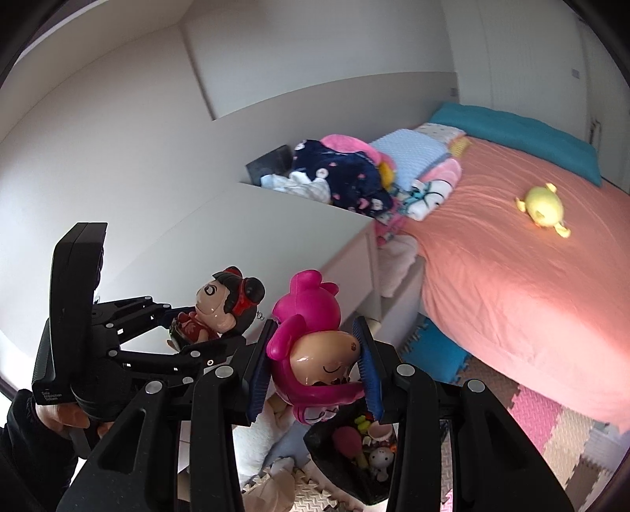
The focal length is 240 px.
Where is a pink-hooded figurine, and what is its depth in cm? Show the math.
Pixel: (315, 346)
Edges: (269, 358), (351, 334)
Size in the image = sqrt((351 - 269)^2 + (358 - 334)^2) = 85 px
Physical size ≈ 3.4 cm
Distance from the camera = focal length * physical size / size in the image = 240 * 3.4 / 85 = 9.6 cm
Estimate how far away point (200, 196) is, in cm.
63.0
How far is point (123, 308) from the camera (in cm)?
16.4
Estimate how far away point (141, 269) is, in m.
0.494
